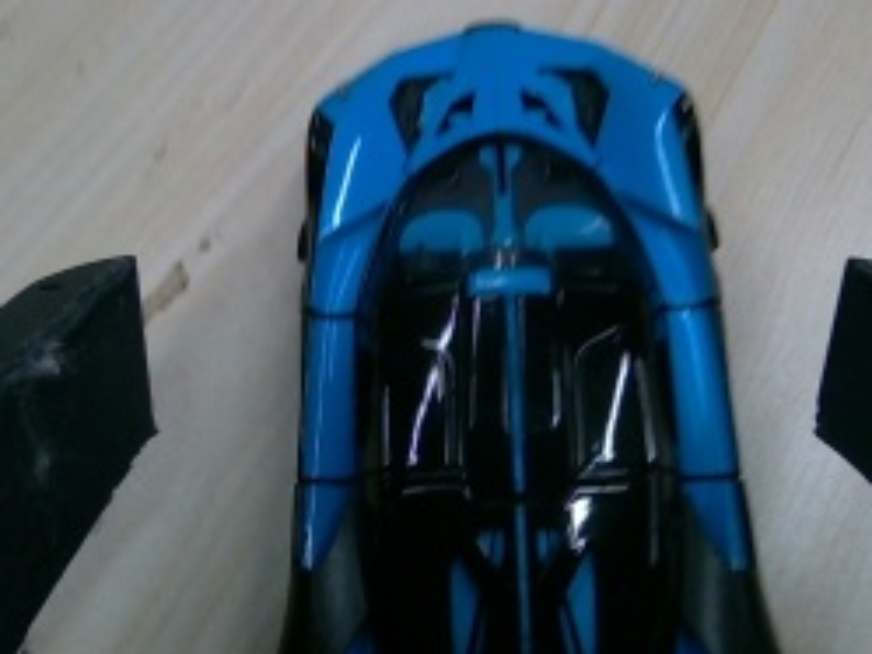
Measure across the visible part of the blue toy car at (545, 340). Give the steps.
True span: about 5.9 cm
Opposite edges: (306, 340), (719, 340)
Apparent span = 719 - 306 = 413 px
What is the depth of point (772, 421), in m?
0.129
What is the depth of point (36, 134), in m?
0.172
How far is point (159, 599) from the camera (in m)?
0.129
